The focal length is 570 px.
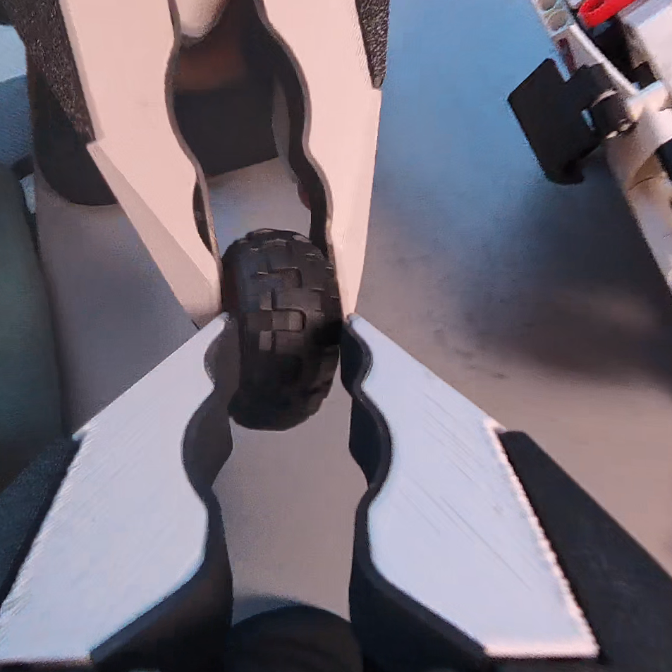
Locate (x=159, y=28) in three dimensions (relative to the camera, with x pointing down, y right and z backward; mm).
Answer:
(-73, -43, -140)

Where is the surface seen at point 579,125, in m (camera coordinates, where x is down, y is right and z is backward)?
(-0.050, 0.058, -0.147)

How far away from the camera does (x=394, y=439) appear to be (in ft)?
0.309

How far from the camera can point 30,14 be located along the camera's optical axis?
131 millimetres

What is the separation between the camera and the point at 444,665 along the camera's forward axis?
64mm

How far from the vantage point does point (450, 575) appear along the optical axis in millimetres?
71

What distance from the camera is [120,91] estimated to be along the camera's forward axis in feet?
0.453

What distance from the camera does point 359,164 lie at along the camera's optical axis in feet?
0.519

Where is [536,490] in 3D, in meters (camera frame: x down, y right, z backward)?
(0.024, 0.029, -0.085)

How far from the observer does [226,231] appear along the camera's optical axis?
0.272 m

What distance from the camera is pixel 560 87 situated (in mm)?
148

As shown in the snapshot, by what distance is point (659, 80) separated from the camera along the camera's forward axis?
0.478ft

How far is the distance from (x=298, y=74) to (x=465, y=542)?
124 millimetres
